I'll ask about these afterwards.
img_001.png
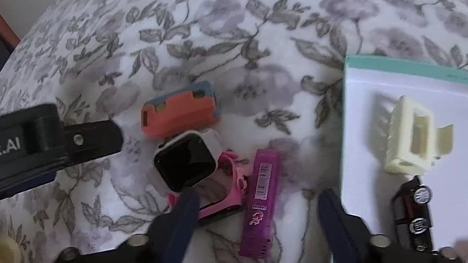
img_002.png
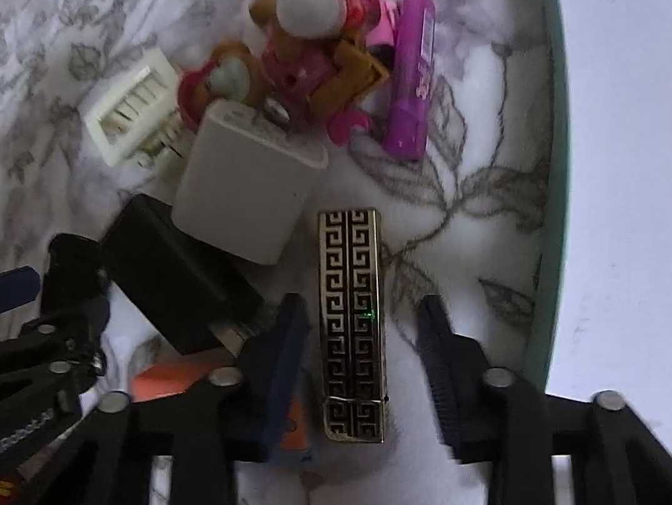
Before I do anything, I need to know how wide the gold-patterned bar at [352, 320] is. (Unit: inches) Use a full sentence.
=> To fit around the gold-patterned bar at [352, 320], the fingers should spread 0.8 inches.
